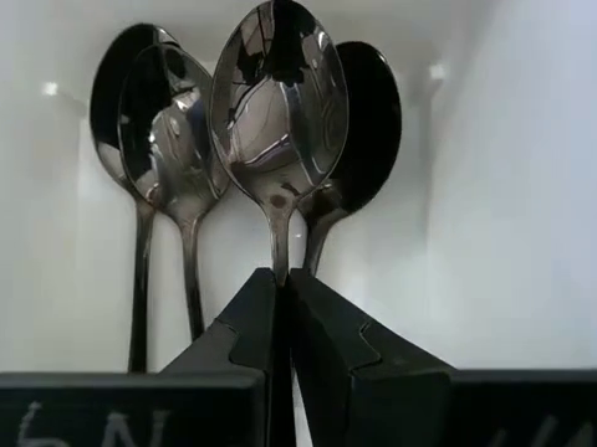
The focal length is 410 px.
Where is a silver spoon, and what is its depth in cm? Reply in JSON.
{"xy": [279, 118], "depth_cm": 9.9}
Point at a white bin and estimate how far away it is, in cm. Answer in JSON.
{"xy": [447, 283], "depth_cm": 13.3}
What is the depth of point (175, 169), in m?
0.131
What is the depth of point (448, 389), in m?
0.035
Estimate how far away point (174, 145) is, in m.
0.129
